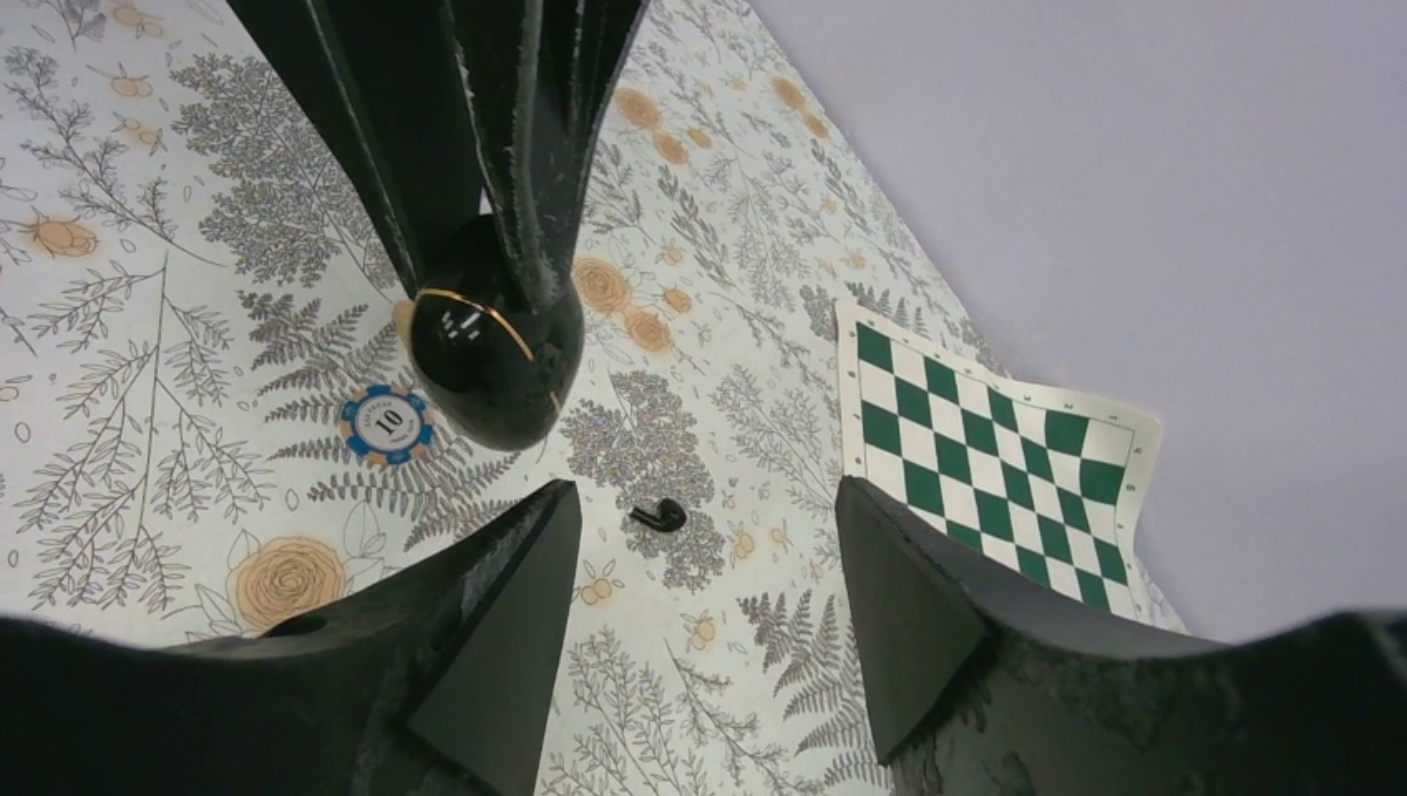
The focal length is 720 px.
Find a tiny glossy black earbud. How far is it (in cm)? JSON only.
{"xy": [666, 521], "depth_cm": 38.5}
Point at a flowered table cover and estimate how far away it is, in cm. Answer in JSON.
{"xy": [198, 281], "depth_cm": 31.5}
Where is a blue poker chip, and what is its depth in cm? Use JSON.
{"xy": [384, 418], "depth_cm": 33.1}
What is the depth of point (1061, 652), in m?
0.06
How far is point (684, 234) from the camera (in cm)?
50.6
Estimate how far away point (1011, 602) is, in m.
0.08
